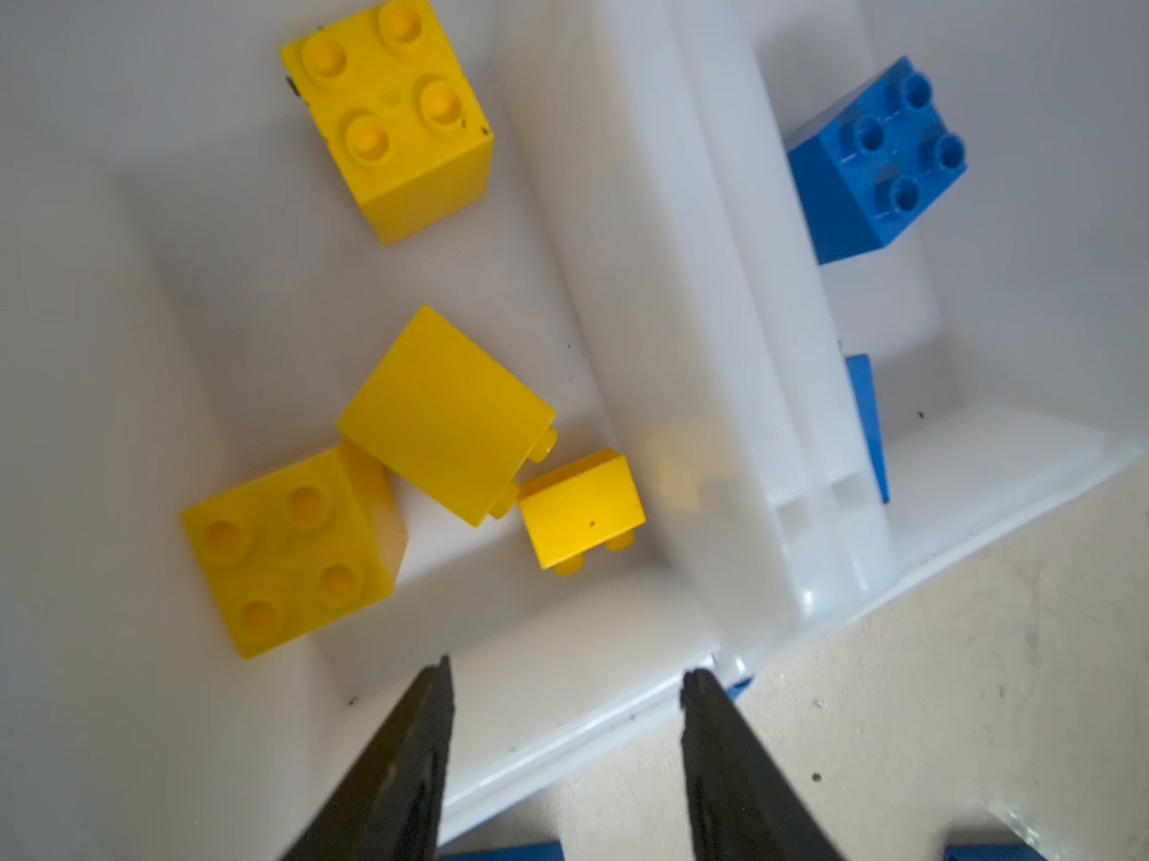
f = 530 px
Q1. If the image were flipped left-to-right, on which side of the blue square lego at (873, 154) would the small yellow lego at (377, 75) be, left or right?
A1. Right.

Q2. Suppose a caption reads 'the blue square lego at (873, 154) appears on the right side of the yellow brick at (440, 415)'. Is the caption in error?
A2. No.

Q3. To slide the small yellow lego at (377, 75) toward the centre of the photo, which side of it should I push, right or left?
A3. Left.

